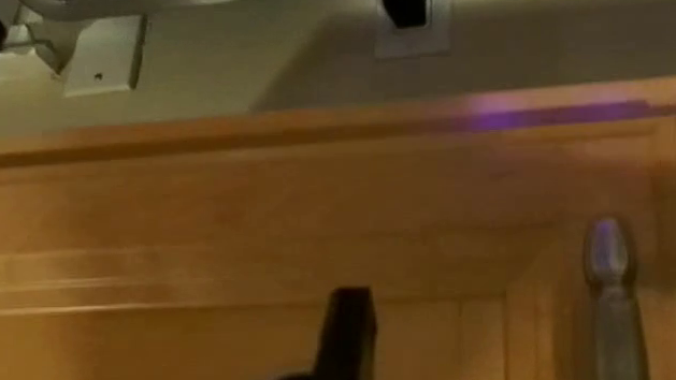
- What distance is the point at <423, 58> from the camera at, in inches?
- 27.2 inches.
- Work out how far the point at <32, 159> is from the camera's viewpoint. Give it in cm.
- 32.0 centimetres.
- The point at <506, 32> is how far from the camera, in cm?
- 67.6 centimetres.
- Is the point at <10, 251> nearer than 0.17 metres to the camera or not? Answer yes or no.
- No.
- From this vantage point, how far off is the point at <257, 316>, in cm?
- 26.6 centimetres.
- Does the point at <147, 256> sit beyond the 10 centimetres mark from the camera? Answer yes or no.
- Yes.
